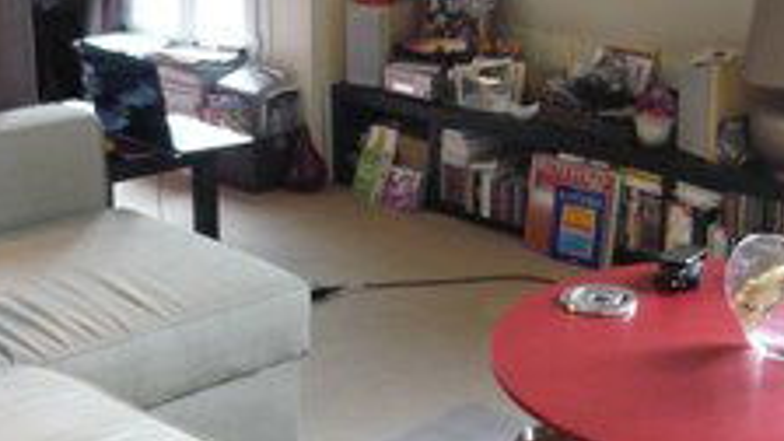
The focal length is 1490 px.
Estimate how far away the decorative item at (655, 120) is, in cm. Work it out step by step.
Opposite edges: (656, 84), (651, 148)
Physical size ≈ 19.4 cm
Apparent size = √((656 - 651)² + (148 - 84)²) = 64 px
Distance from the camera = focal length × physical size / apparent size = 1490 × 19.4 / 64 = 451.7 cm
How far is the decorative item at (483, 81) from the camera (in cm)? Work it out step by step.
Opposite edges: (450, 81), (525, 81)
Physical size ≈ 25.2 cm
Apparent size = 525 - 450 = 75 px
Distance from the camera = focal length × physical size / apparent size = 1490 × 25.2 / 75 = 500.6 cm
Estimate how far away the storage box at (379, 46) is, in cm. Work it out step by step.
Opposite edges: (377, 4), (377, 87)
Physical size ≈ 30.2 cm
Apparent size = 87 - 4 = 83 px
Distance from the camera = focal length × physical size / apparent size = 1490 × 30.2 / 83 = 542.1 cm
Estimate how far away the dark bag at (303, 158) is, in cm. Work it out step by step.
Opposite edges: (306, 124), (301, 193)
Physical size ≈ 21.7 cm
Apparent size = √((306 - 301)² + (193 - 124)²) = 69 px
Distance from the camera = focal length × physical size / apparent size = 1490 × 21.7 / 69 = 468.6 cm
